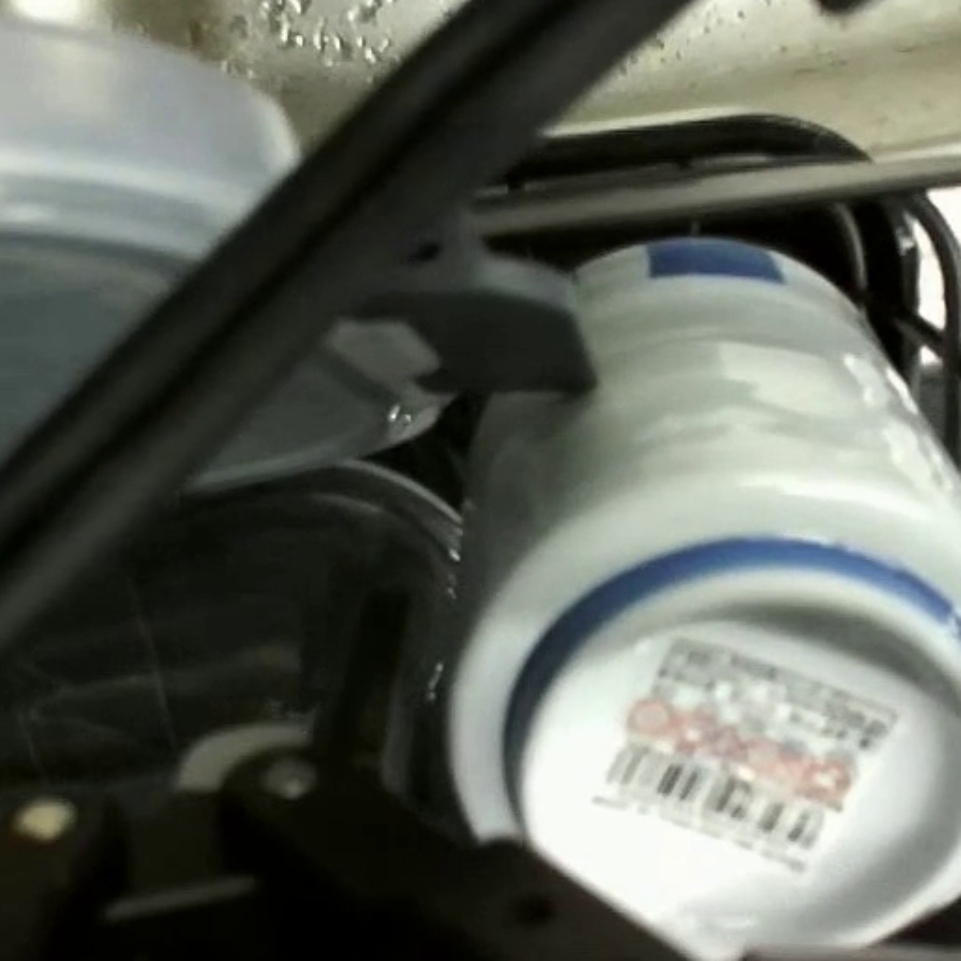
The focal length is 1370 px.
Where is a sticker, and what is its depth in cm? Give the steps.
Pixel: (749, 739)
Edge pixels: (626, 713), (852, 790)
Size in pixels = √((852 − 626)² + (790 − 713)²) = 239 px
Actual size ≈ 2.8 cm
Depth = focal length × actual size / size in pixels = 1370 × 2.8 / 239 = 16.1 cm
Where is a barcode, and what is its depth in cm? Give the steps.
Pixel: (698, 792)
Edge pixels: (613, 765), (820, 828)
Size in pixels = √((820 − 613)² + (828 − 765)²) = 216 px
Actual size ≈ 2.6 cm
Depth = focal length × actual size / size in pixels = 1370 × 2.6 / 216 = 16.5 cm
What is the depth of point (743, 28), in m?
0.368
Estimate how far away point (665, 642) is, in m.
0.149
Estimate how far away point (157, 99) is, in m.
0.102
